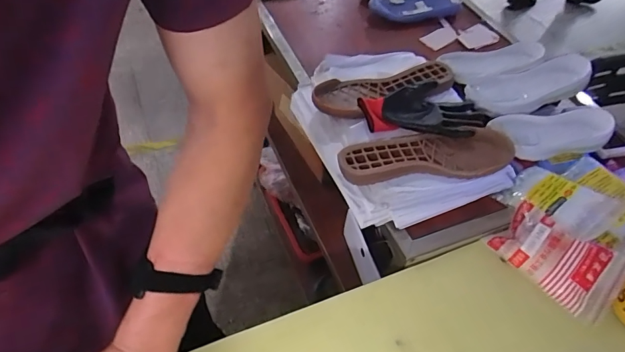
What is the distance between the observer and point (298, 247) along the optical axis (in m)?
1.217

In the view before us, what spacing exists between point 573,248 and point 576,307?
0.105 metres

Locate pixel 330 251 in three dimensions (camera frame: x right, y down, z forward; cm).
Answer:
(4.0, 17.2, 96.1)

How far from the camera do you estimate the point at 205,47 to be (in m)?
0.293

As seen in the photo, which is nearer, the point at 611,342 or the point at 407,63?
the point at 611,342

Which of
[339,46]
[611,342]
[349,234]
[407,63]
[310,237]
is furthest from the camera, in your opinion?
[310,237]

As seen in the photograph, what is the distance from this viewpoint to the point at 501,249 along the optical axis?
0.630 m

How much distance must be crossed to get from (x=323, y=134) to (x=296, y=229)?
550mm

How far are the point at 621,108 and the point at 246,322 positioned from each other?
1172mm

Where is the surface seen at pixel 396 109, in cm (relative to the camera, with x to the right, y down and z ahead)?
(14.6, -11.6, 73.8)

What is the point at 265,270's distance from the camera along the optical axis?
132.0cm

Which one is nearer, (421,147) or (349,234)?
(421,147)

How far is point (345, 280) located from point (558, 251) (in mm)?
443

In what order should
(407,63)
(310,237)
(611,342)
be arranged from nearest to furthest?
(611,342)
(407,63)
(310,237)

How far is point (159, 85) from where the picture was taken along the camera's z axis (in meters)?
0.517

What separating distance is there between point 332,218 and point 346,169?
37.7 centimetres

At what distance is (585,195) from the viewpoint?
0.675m

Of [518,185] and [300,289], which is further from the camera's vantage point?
[300,289]

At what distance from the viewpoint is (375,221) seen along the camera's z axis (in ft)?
2.069

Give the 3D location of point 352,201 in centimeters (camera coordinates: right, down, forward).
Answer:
(6.3, 3.9, 65.8)

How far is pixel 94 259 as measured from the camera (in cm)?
39.1

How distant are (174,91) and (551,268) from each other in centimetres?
56.7

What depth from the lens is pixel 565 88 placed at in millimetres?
819
